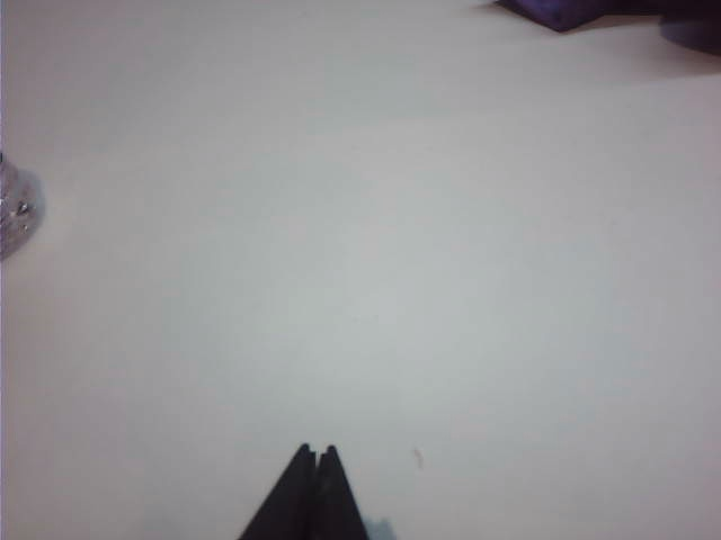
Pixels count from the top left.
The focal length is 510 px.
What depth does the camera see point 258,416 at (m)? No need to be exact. around 0.18 m
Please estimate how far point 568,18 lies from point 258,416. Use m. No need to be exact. around 0.29 m
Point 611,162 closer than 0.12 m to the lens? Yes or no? no
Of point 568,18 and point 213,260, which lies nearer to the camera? point 213,260
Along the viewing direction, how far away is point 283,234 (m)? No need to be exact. around 0.24 m
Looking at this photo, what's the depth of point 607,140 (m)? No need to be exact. around 0.25 m
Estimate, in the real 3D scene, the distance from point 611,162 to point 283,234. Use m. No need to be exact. around 0.16 m
